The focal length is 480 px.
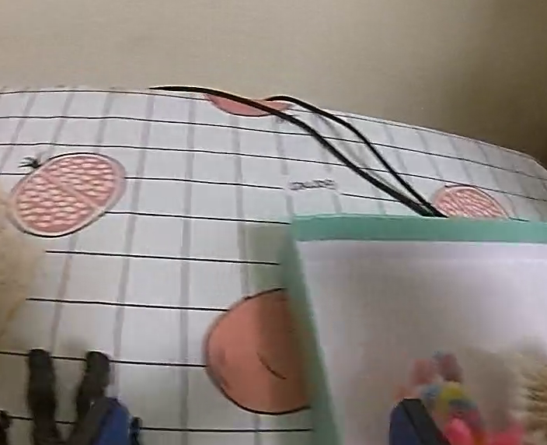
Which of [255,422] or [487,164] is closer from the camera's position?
[255,422]

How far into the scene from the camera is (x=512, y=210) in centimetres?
32.6

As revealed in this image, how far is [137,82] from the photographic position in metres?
0.40

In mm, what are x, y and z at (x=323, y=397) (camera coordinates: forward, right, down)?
(169, 19, 65)

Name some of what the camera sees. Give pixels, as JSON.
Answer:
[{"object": "teal box", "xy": [321, 341]}]

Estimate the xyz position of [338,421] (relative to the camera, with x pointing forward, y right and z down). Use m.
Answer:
(0.155, 0.023, 0.069)

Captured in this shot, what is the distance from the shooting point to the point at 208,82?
406 mm

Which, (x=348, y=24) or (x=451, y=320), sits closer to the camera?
(x=451, y=320)

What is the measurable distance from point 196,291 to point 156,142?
0.12m

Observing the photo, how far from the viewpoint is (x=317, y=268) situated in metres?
0.24

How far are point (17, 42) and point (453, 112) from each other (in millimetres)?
408

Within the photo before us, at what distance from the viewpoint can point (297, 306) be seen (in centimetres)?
20.4

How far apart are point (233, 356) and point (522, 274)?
0.19m

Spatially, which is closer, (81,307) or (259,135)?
(81,307)

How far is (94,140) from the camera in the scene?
0.940 feet

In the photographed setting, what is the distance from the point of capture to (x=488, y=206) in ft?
1.06

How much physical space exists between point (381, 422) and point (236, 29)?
12.55 inches

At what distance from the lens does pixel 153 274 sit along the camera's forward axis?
0.730 feet
